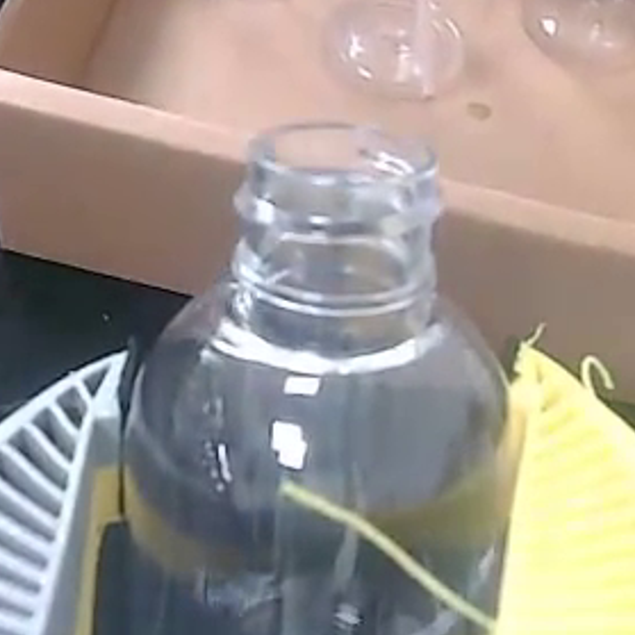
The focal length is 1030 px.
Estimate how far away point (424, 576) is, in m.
0.105
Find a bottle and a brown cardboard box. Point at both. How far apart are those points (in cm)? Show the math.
Bottle: at (324, 374), depth ≈ 10.6 cm
Brown cardboard box: at (601, 226), depth ≈ 18.7 cm
Gap in the image plane ≈ 5.5 cm
Depth gap = 18.7 - 10.6 = 8.1 cm
Total distance = sqrt(gap in the image plane^2 + depth gap^2) = sqrt(5.5^2 + 8.1^2) = 9.8 cm
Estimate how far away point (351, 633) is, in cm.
10.6
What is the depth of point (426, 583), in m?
0.105
